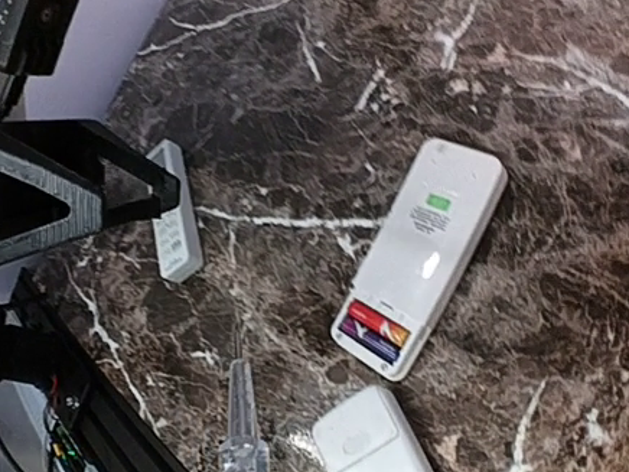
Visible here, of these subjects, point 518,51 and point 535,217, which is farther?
point 518,51

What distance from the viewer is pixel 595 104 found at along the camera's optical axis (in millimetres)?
254

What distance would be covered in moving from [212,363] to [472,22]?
31.5cm

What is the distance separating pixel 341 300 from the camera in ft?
1.025

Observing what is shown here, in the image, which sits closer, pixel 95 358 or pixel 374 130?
pixel 374 130

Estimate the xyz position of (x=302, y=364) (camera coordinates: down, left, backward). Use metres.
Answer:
(0.083, 0.007, -0.313)

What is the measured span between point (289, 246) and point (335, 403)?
11.8cm

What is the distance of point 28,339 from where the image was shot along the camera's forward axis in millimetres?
455

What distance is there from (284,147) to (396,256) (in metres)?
0.151

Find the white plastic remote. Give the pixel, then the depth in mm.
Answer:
[426,247], 272 mm

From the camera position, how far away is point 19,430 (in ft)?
1.649

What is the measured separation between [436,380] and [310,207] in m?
0.154

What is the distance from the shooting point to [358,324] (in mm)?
285

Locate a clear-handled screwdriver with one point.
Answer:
(240, 451)

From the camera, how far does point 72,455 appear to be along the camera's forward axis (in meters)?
0.418

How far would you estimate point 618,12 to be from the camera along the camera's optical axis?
258 mm

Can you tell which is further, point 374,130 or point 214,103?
point 214,103

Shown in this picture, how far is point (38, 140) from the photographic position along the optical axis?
21.6 centimetres

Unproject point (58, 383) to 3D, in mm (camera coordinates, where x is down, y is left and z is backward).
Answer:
(156, 272, -461)
